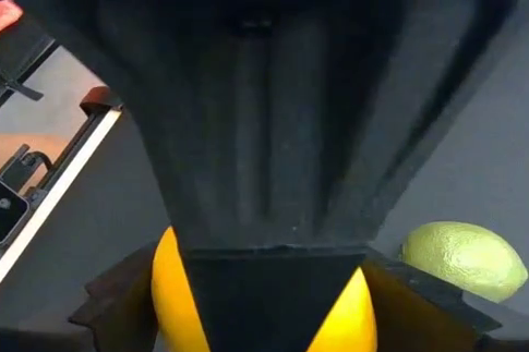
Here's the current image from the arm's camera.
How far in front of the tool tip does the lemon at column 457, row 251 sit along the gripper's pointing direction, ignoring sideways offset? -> 64 millimetres
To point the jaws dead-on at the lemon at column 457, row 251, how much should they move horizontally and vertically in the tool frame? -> Right 106 millimetres, then down 33 millimetres
